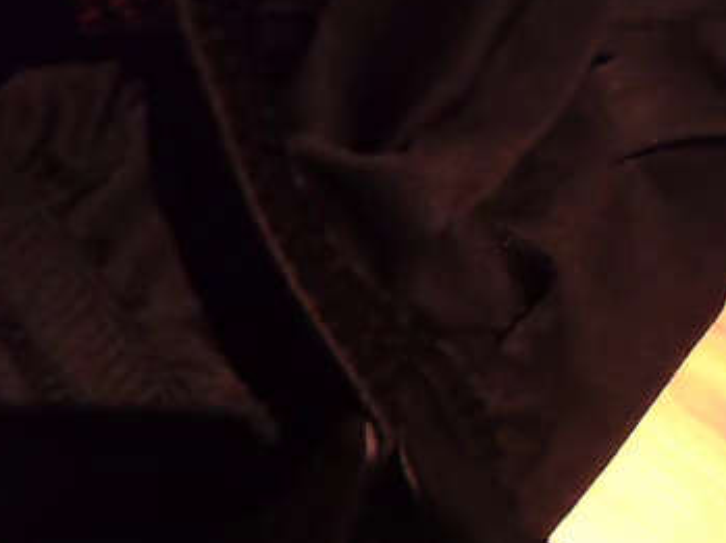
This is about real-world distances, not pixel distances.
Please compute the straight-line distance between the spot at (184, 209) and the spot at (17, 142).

About 44 mm.

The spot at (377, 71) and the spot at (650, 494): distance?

About 124 mm.

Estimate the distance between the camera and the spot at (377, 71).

About 239 mm.

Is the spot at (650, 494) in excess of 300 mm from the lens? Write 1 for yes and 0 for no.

0

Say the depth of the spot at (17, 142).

About 231 mm.

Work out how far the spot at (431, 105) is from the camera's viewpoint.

About 232 mm.

